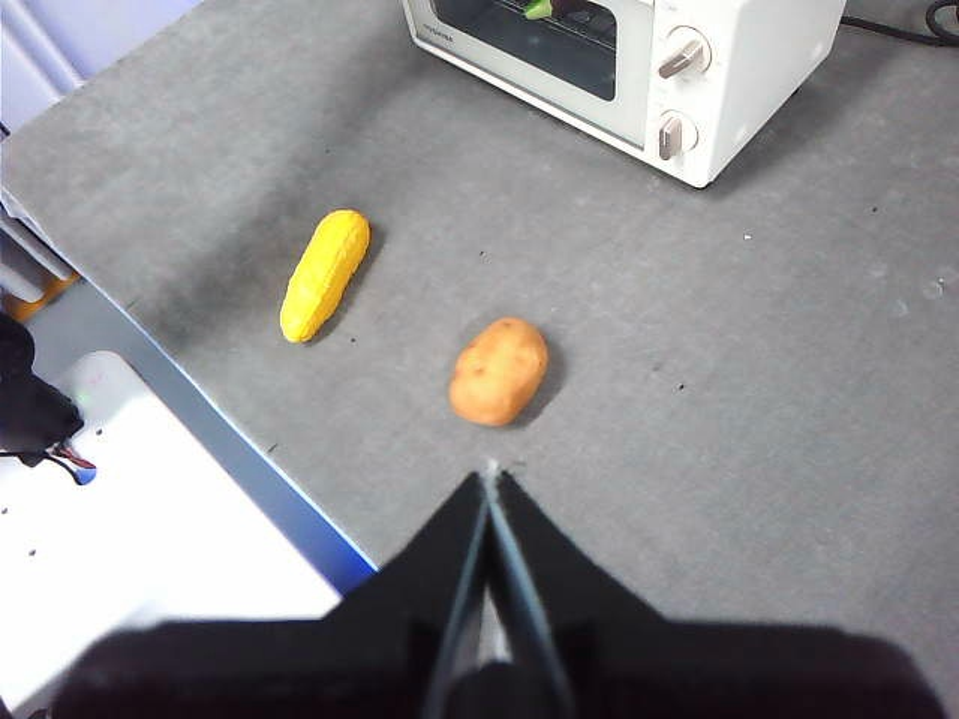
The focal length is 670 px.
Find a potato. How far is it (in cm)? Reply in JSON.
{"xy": [501, 367], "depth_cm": 49.0}
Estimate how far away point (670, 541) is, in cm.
46.7
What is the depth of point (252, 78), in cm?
76.0
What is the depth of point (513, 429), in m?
0.52
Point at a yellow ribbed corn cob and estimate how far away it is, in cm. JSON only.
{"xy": [334, 253], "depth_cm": 57.9}
